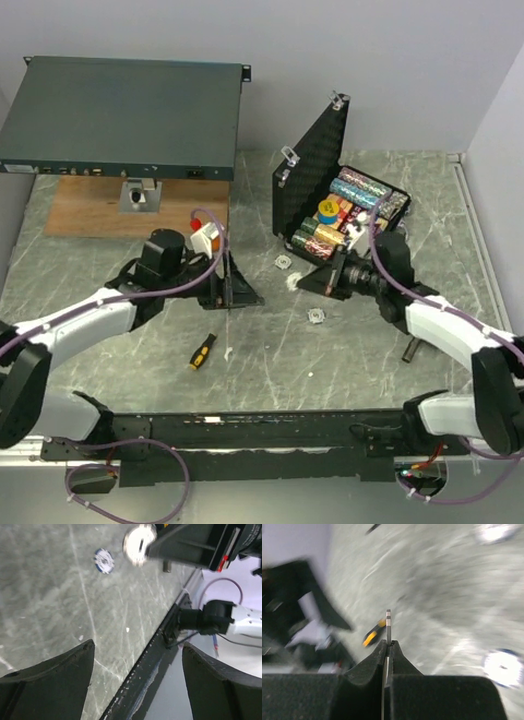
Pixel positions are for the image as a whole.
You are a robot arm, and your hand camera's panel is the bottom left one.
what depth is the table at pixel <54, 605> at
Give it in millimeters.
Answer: 236 millimetres
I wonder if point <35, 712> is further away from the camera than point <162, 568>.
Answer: no
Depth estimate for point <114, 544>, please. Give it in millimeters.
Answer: 313 millimetres
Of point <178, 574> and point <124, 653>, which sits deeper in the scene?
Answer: point <178, 574>
